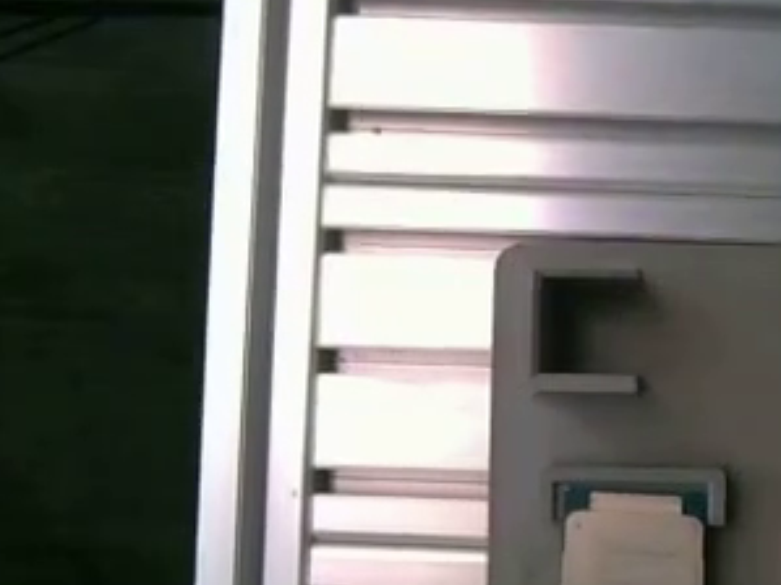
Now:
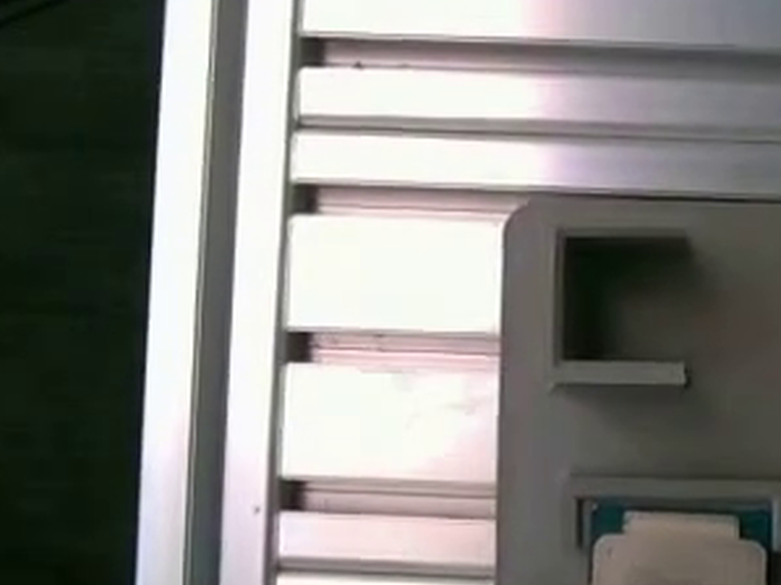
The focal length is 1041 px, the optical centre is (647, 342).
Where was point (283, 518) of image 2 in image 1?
[316, 499]
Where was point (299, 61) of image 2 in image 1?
[328, 128]
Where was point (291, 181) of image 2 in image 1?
[322, 226]
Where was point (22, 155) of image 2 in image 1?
[47, 169]
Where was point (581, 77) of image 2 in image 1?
[564, 141]
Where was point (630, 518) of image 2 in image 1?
[595, 498]
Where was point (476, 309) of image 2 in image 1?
[476, 329]
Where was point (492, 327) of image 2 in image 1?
[487, 345]
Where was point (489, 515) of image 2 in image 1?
[484, 497]
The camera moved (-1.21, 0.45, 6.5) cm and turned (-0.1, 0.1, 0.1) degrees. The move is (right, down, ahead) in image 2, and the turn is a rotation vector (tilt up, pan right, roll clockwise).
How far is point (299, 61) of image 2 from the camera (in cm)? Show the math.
In image 1: (328, 128)
Lens distortion: small
Without the rotation = (328, 128) rotated by (0.1, -0.1, -0.1) degrees = (326, 127)
Parallax in y = 127 - 61 = 66 px
Pixels from centre = 127 - 342 = -215 px
Depth = (focal length × move down - pixels from centre × move ahead) / parallax = (1041 × 0.45 - (-215) × 6.5) / 66 = (468.45 - (-1397.5)) / 66 = 1865.95 / 66 = 28.3 cm
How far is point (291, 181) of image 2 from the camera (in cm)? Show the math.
In image 1: (322, 226)
Lens distortion: small
Without the rotation = (322, 226) rotated by (0.1, -0.1, -0.1) degrees = (320, 225)
Parallax in y = 225 - 181 = 44 px
Pixels from centre = 225 - 342 = -117 px
Depth = (focal length × move down - pixels from centre × move ahead) / parallax = (1041 × 0.45 - (-117) × 6.5) / 44 = (468.45 - (-760.5)) / 44 = 1228.95 / 44 = 27.9 cm
